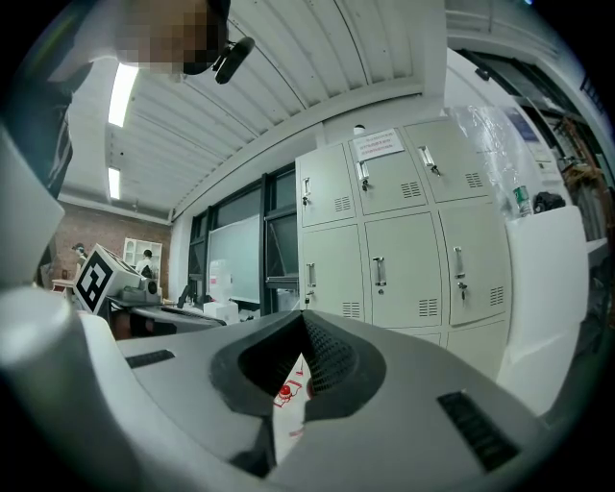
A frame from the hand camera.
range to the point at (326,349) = 0.076 m.
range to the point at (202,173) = 2.191 m.
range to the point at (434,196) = 0.434 m.
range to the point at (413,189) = 0.479 m.
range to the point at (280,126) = 1.521 m.
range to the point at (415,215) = 0.467 m.
